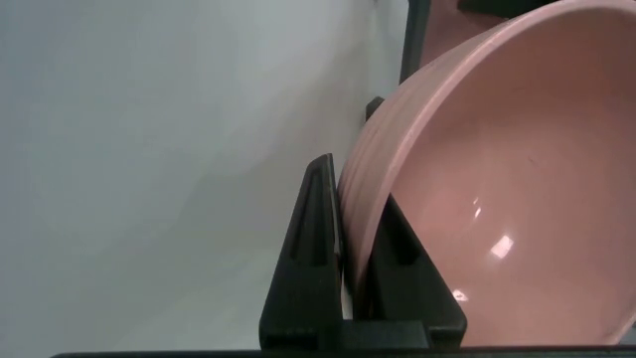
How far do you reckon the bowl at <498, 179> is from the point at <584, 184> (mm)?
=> 36
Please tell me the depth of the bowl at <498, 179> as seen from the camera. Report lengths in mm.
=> 157
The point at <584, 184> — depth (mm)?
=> 148
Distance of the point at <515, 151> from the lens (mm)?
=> 150
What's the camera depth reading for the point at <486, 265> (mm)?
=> 164
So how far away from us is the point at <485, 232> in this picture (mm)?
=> 164
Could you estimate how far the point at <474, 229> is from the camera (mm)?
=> 164
